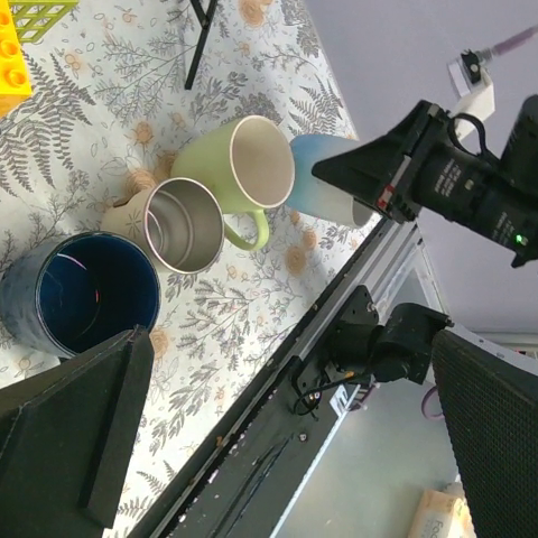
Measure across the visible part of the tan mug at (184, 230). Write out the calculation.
Physical span ≈ 8.2 cm
Opposite edges: (136, 194), (217, 256)
Span in the image = √((217 - 136)² + (256 - 194)²) = 102 px
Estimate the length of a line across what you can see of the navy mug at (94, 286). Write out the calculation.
Physical span ≈ 10.7 cm
Opposite edges: (2, 318), (152, 267)
Span in the image = √((152 - 2)² + (318 - 267)²) = 158 px
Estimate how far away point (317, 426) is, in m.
0.618
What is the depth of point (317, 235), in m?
0.646
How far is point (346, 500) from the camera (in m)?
0.662
